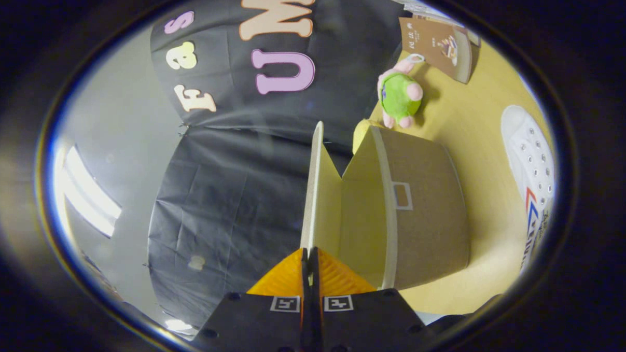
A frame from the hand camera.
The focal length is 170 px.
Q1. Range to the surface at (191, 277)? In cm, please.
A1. About 62.0 cm from the camera.

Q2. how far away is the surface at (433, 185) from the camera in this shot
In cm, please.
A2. Somewhere near 19.8 cm.

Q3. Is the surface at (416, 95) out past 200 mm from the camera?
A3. yes

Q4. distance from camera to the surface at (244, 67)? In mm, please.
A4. The depth is 640 mm.

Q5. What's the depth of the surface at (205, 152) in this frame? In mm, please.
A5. Roughly 1022 mm.

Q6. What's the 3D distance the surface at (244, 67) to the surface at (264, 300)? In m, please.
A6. Straight line: 0.970 m.

